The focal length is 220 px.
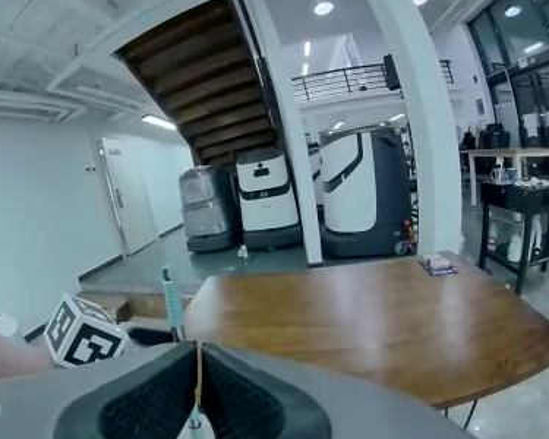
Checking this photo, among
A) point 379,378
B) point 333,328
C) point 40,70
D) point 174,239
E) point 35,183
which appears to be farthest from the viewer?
point 174,239

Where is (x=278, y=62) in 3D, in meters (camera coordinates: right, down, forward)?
(0.093, -1.120, 1.463)

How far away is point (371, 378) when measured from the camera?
1.220 feet

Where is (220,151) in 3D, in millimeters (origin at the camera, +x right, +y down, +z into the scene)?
(-792, -1062, 3291)

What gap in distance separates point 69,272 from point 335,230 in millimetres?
3017

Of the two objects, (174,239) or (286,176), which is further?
(174,239)

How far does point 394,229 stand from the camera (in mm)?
1834

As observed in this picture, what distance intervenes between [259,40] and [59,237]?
3.415 metres

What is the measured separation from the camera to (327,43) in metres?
6.303

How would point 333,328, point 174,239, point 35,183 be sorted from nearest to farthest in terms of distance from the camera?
point 333,328, point 35,183, point 174,239

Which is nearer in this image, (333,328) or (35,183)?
(333,328)

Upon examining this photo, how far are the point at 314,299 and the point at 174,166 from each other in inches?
199.84

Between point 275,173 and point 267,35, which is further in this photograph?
point 275,173

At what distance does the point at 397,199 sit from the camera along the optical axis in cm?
180.5

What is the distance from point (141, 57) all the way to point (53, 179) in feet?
5.974

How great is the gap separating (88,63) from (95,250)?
237.3 centimetres

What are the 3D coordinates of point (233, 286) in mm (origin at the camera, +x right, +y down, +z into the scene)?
(-147, 252, 808)

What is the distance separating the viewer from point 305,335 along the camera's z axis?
0.512m

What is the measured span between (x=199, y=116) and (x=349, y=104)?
554.9 cm

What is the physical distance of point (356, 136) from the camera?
175.5 centimetres

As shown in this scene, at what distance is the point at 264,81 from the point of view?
254.9 centimetres

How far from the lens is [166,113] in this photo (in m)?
2.427

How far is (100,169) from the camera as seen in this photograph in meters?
2.631
